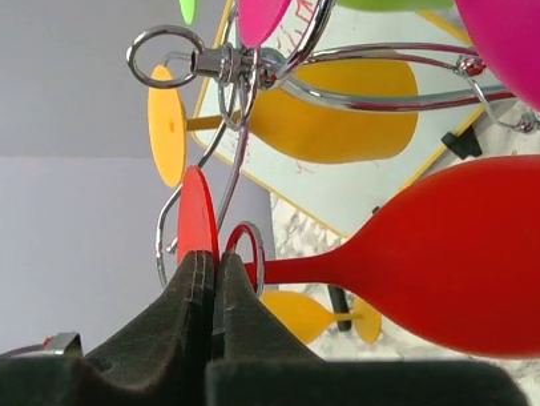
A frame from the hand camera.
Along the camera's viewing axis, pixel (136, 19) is 69 cm out.
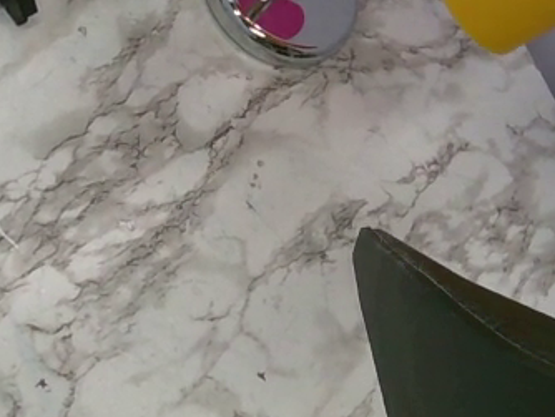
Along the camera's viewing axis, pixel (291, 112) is 54 cm out.
